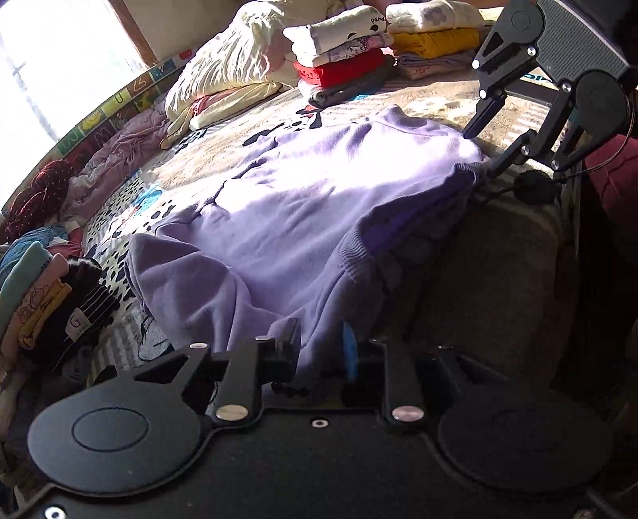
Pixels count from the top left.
How far off is the spot at pixel <293, 154> from whoever took this picture?
a) 9.6 in b) 2.8 in c) 17.7 in d) 5.2 in

c

Need depth of the purple sweatshirt @ <319, 192> from the camera.
a) 14.1 in b) 29.2 in

a

What is the depth value of the cartoon-print blanket @ <430, 103>?
a) 27.0 in b) 17.8 in

b

